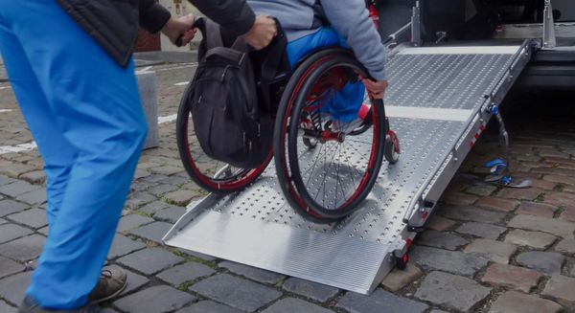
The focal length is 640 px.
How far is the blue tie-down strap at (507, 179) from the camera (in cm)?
392.6
